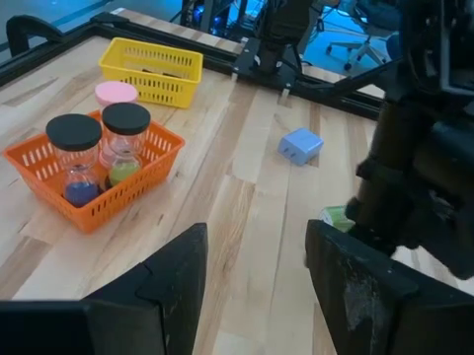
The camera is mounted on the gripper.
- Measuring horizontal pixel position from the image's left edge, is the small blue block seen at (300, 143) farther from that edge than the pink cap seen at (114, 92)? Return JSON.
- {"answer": "yes"}
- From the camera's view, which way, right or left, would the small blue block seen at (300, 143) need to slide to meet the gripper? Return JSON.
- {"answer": "left"}
